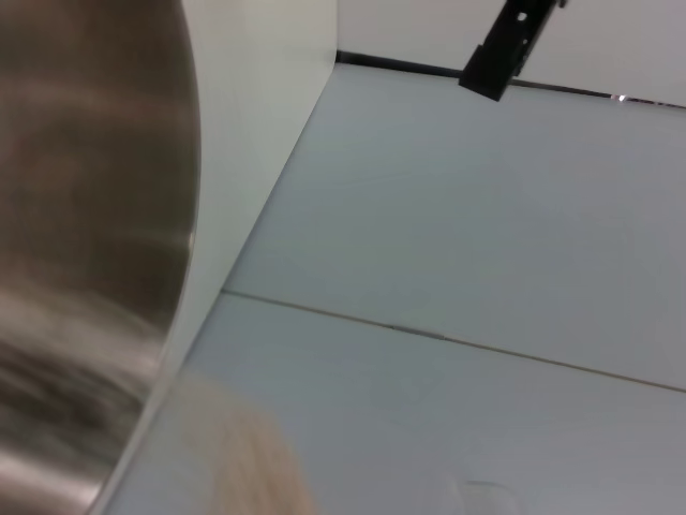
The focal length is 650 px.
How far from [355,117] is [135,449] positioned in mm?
458

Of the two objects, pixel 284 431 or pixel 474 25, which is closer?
pixel 284 431

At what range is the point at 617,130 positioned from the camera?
2.499ft

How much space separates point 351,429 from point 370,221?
23.1 centimetres

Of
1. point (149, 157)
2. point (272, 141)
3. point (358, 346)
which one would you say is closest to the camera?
point (149, 157)

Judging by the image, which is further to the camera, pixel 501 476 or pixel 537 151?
pixel 537 151

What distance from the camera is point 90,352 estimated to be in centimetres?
25.7

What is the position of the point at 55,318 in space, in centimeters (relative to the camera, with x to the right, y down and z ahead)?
(-11.5, 2.3, 25.6)

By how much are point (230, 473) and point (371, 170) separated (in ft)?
1.195

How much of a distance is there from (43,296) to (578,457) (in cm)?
38.8

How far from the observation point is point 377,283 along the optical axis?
595 millimetres

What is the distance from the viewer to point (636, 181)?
2.291 ft

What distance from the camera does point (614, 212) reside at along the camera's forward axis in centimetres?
66.4

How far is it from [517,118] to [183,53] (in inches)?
23.69

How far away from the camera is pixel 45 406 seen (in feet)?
0.791

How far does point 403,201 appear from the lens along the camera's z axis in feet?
2.210

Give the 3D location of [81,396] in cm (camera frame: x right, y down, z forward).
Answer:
(-10.2, 5.2, 24.9)

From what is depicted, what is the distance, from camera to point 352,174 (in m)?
0.704

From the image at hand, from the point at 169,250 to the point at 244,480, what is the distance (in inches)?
9.98

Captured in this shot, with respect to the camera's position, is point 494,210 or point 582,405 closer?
point 582,405

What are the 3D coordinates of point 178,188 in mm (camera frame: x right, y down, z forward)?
(-70, -29, 267)

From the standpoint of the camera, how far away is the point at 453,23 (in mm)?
784

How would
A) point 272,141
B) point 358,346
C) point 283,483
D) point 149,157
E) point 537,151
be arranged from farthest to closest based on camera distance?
point 537,151 > point 272,141 > point 358,346 > point 283,483 > point 149,157
